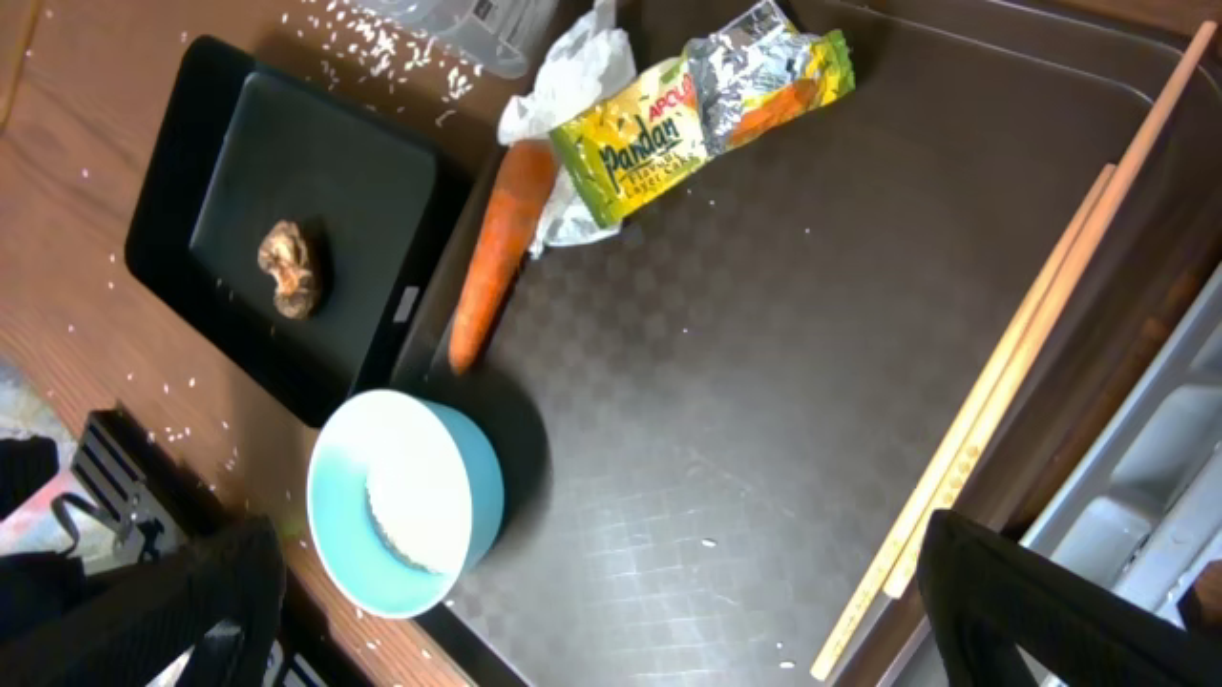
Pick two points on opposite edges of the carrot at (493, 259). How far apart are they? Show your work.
Real span ~ 13.4 cm
Opposite edges: (452, 368), (539, 142)
Span in pixels = sqrt((539 - 452)**2 + (368 - 142)**2) = 242 px
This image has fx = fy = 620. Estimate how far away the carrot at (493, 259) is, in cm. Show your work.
Depth = focal length * real span / span in pixels = 620 * 13.4 / 242 = 34.3 cm
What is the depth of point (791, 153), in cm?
28.8
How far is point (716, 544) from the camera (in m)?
0.296
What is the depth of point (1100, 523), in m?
0.186
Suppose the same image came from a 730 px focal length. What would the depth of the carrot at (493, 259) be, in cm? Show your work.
Depth = focal length * real span / span in pixels = 730 * 13.4 / 242 = 40.4 cm
